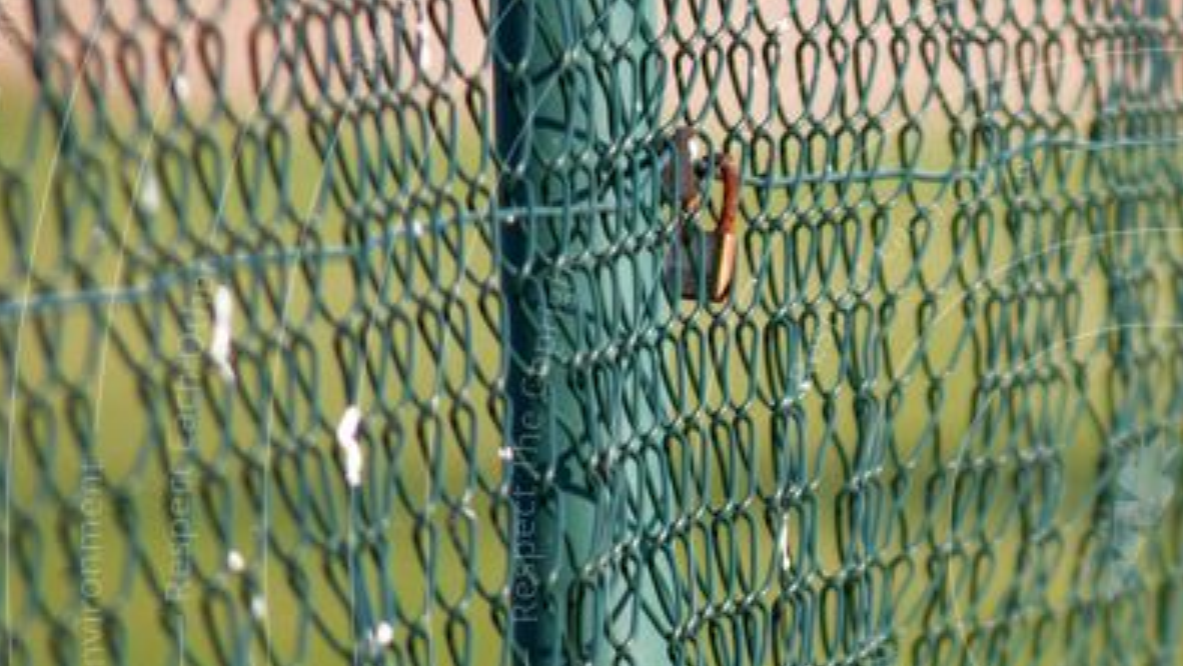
Compute the depth of the point at 289,373 in camera coordinates. (in feet) Just the number.

5.5

Of the small metal fastener at 698,226 and the point at 1001,445, is the latter farther from the camera?

Yes

Please compute the straight-line distance between the small metal fastener at 698,226 and the point at 1001,445. (in feet) Just the number.

1.0

